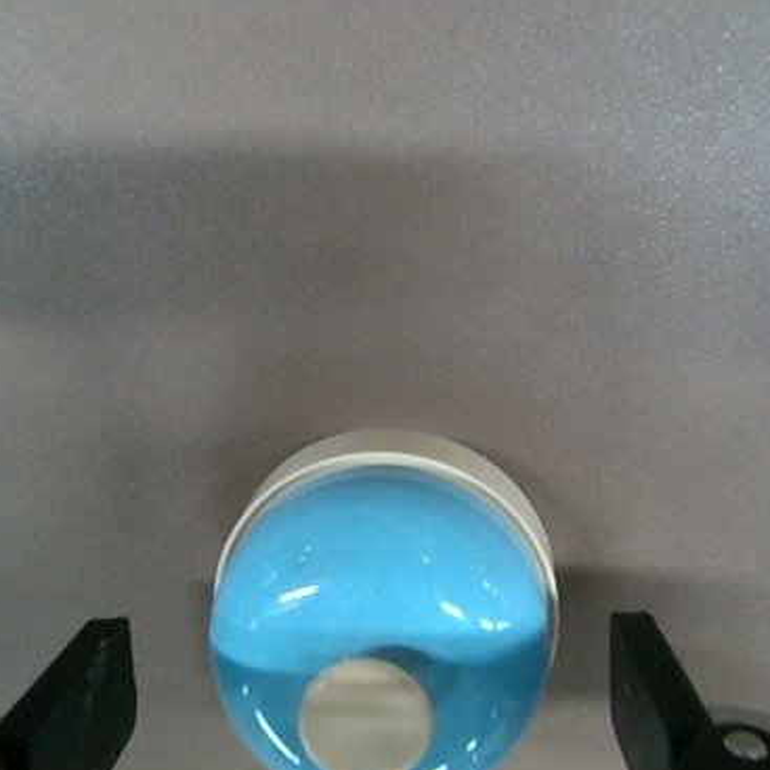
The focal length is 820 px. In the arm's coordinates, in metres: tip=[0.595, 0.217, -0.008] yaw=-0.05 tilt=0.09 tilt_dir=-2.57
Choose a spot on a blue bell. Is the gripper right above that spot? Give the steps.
Blue bell: at (382, 634)
Going straight down, the gripper lands at: (371, 630)
Error right in the picture ≈ 0.007 m
Error up in the picture ≈ 0.023 m
Picture right, in the arm's axes = (cos(yaw), sin(yaw)) = (cos(-0.05), sin(-0.05)) = (0.999, -0.050)
Picture up, in the arm's axes = (-sin(yaw), cos(yaw)) = (0.050, 0.999)
Move = error right × picture right + error up × picture up = 0.007 × (0.999, -0.050) + 0.023 × (0.050, 0.999) = (0.008, 0.023) m
New position = tip + move = (0.595, 0.217) + (0.008, 0.023) = (0.603, 0.240) m
Length of the move = √(0.008² + 0.023²) = 0.024 m
Lined up (within 0.02 m)? 0.024 ≥ 0.02, so no
